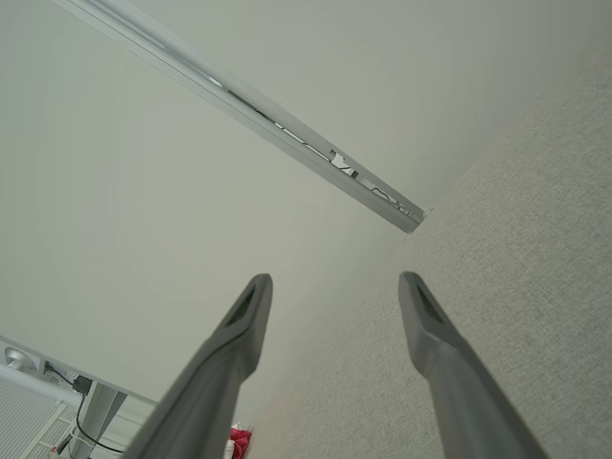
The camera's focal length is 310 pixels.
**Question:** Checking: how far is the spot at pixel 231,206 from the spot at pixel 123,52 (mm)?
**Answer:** about 366 millimeters

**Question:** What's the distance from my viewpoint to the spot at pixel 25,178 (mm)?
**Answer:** about 803 millimeters

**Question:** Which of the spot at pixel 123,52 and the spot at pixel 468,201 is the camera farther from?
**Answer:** the spot at pixel 123,52

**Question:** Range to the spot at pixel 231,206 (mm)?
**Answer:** about 772 millimeters

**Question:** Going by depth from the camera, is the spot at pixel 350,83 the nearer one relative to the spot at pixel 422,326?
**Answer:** no

